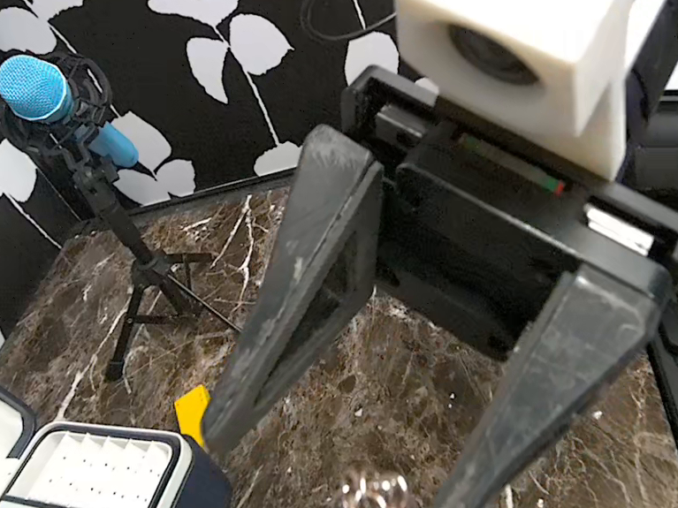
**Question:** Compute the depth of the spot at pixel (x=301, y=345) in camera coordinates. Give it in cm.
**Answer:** 17.0 cm

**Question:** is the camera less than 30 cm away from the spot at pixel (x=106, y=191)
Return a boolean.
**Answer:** False

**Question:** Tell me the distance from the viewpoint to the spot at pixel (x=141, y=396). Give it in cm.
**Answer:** 61.7 cm

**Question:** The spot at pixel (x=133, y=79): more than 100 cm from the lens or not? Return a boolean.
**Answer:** False

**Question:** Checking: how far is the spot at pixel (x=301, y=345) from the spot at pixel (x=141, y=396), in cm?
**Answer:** 49.4 cm

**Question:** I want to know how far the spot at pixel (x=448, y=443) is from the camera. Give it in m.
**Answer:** 0.453 m

